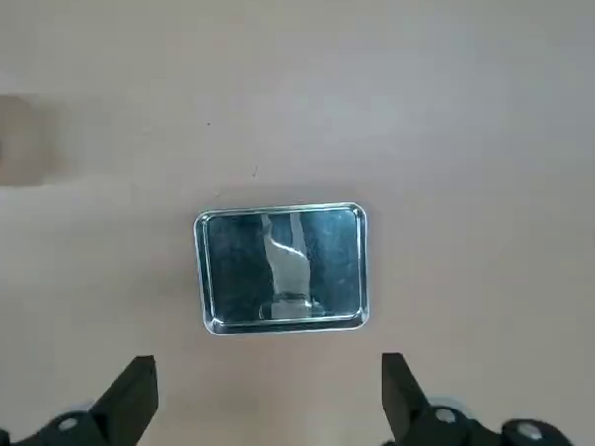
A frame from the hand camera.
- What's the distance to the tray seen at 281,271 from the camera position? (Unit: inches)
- 24.1in
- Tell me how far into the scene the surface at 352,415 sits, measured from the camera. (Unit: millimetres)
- 659mm
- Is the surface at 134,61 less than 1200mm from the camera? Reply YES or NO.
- YES
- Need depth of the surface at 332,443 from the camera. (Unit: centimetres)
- 66.8cm
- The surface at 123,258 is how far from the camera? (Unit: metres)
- 0.610m
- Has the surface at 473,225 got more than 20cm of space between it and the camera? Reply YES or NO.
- YES
